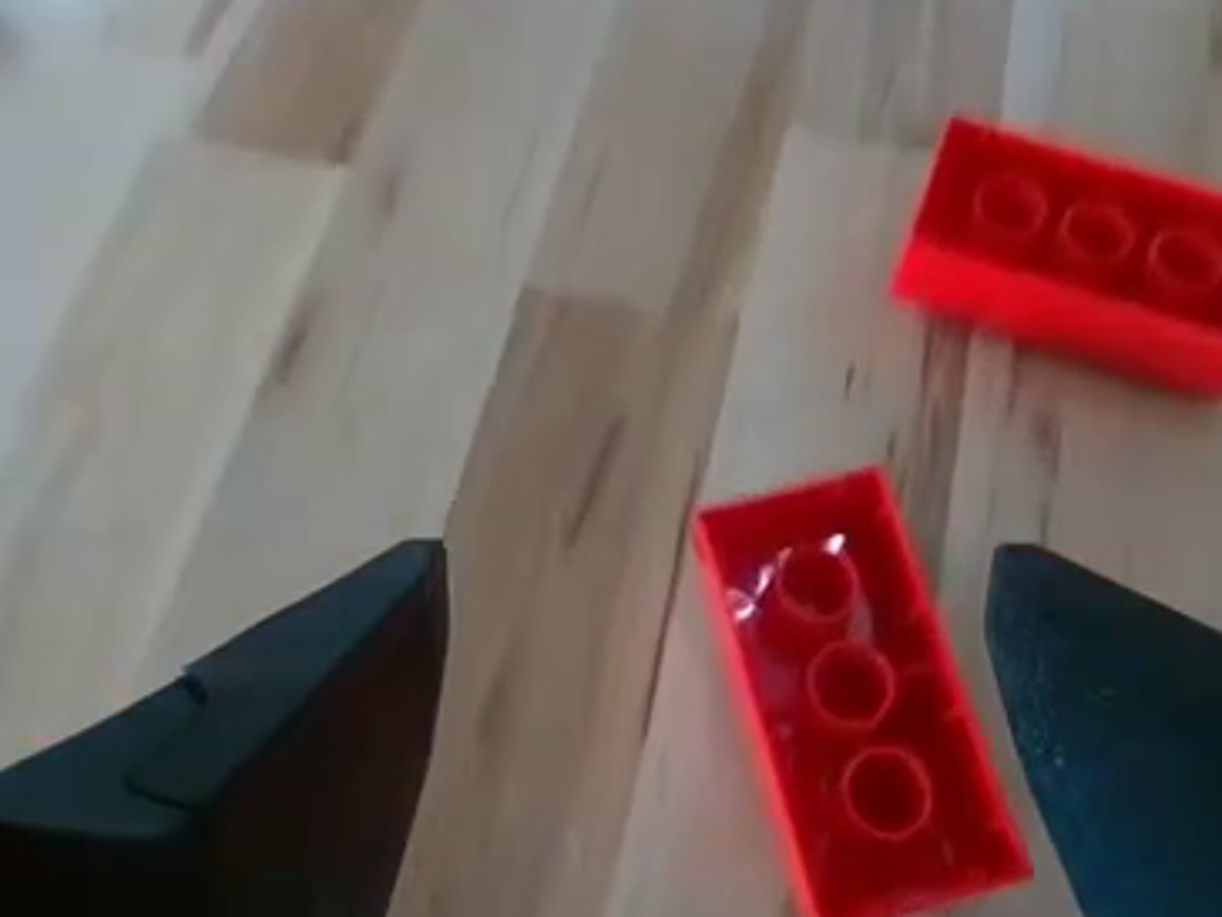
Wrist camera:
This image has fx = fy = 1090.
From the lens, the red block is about sixteen centimetres away.
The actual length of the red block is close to six centimetres.
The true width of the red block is three centimetres.
